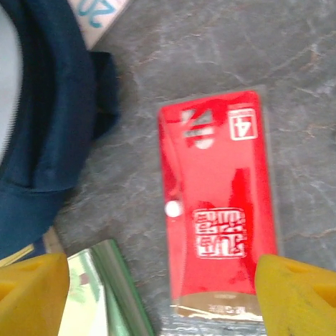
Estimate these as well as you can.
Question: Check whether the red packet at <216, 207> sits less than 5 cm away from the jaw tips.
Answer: No.

